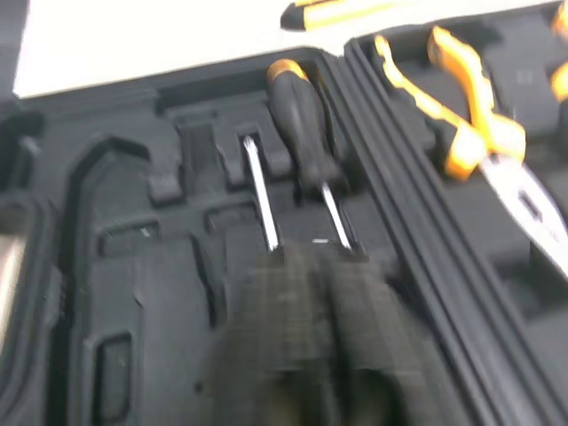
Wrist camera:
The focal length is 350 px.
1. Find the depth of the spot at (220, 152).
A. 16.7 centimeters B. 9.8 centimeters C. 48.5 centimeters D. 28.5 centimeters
A.
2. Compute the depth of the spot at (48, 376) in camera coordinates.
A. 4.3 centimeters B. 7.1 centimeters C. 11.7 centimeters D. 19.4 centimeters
C.
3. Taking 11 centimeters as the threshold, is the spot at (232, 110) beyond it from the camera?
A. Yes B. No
A.
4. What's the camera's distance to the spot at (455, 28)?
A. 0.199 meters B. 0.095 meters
A.
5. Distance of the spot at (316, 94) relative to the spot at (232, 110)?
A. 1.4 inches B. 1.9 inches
B.
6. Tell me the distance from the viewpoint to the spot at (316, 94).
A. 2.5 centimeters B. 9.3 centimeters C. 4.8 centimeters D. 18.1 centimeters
D.
